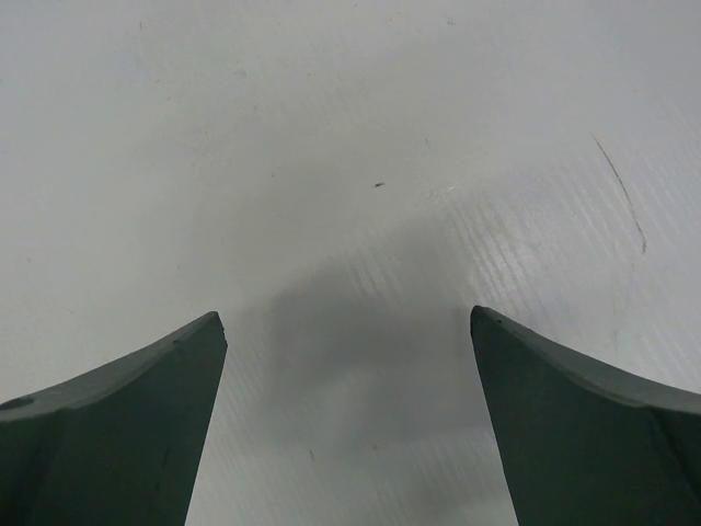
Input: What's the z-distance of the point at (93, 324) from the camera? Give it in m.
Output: Roughly 0.21 m.
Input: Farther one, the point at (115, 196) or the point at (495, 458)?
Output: The point at (115, 196).
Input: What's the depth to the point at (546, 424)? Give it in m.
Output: Roughly 0.09 m.
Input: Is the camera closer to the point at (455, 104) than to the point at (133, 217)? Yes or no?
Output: Yes.
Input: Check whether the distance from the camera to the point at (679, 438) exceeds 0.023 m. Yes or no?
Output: Yes.
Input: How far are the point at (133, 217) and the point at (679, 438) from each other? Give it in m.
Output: Roughly 0.22 m.
